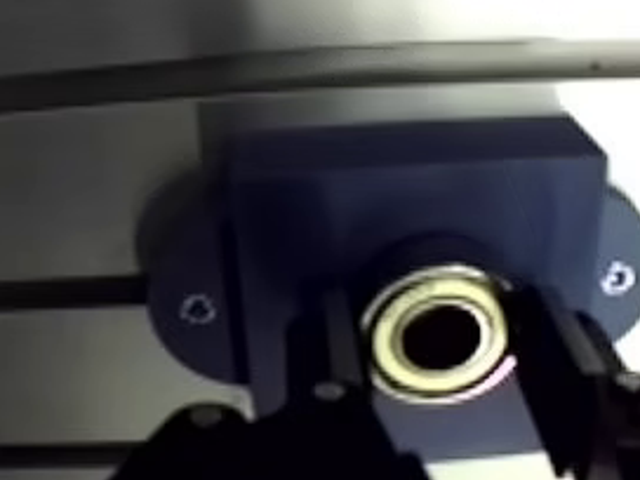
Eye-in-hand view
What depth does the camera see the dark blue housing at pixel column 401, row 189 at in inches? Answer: 6.8in
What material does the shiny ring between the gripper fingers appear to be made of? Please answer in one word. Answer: Metal
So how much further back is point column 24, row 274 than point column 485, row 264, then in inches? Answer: 1.1in
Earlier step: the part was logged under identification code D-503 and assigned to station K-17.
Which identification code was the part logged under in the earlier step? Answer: Identification code D-503
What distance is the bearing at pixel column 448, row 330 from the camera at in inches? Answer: 7.2in
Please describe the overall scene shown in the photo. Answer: A dark blue block with rounded flanges on either side rests on a pale surface, and a shiny ring with a dark centre is positioned at its front. Black gripper fingers reach in from the bottom of the view on either side of the ring. A long, pale grey bar or cable runs across the top of the scene.
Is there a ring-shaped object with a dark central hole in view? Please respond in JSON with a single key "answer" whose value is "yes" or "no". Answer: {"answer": "yes"}
